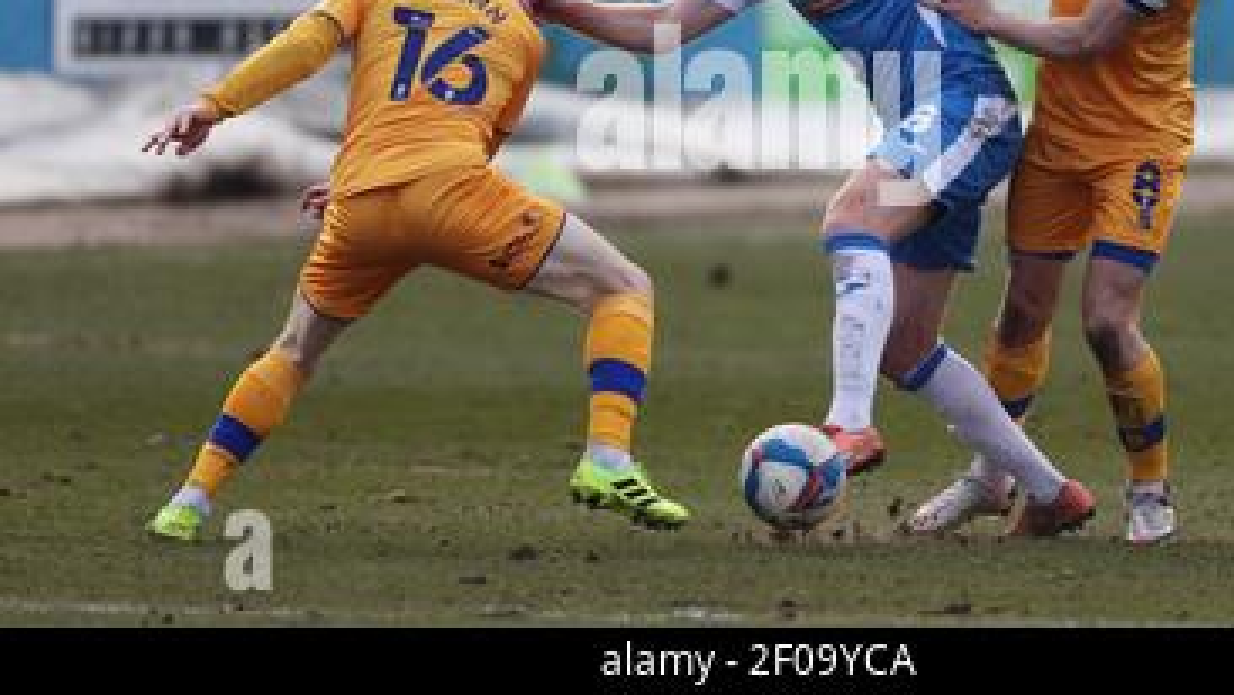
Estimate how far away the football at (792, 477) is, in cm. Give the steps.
Edges: (738, 477), (847, 477)
True size ≈ 29.9 cm
Size in pixels = 847 − 738 = 109 px
Focal length ≈ 7030 px
Distance from the camera = focal length × true size ÷ size in pixels = 7030 × 29.9 ÷ 109 = 1928.4 cm
